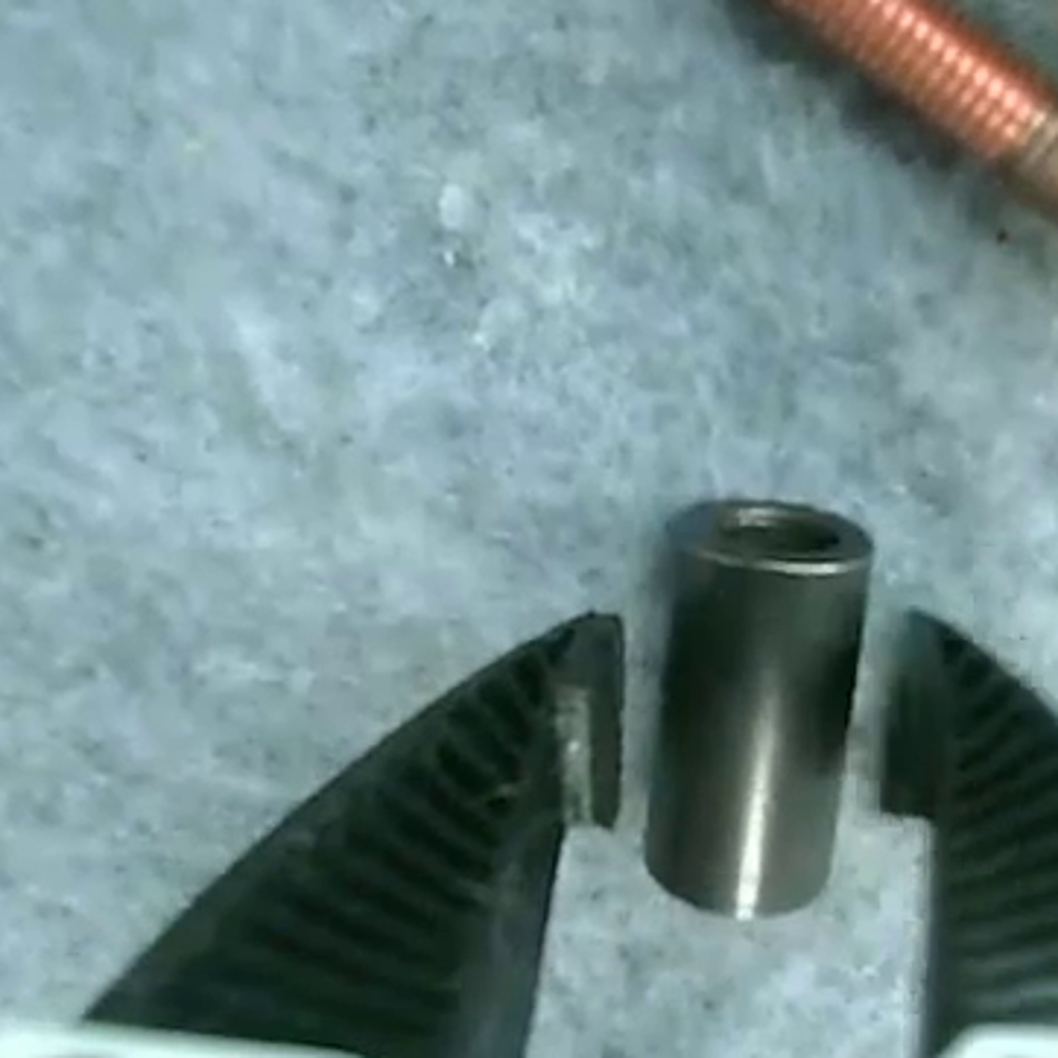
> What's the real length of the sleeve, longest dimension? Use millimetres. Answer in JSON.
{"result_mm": 36}
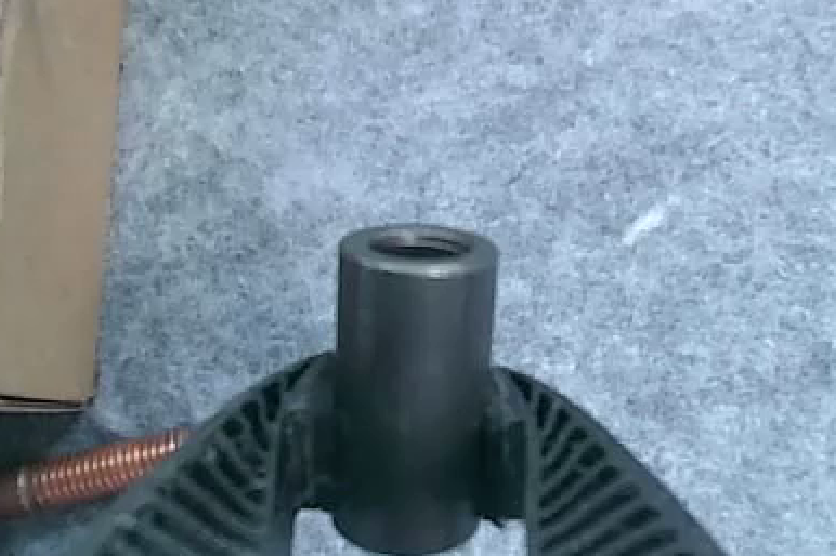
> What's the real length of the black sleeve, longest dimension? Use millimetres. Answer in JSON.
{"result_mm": 38}
